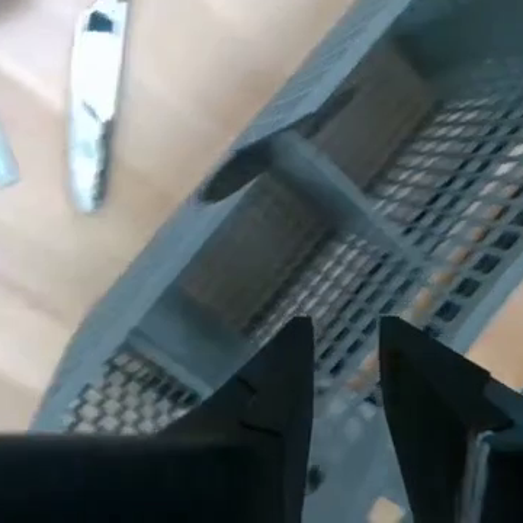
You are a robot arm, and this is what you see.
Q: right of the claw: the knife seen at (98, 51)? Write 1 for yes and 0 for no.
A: 0
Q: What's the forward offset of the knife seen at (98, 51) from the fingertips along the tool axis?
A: Still 17.2 centimetres.
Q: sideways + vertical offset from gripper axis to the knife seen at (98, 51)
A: Go 11.9 centimetres left and 7.0 centimetres up.
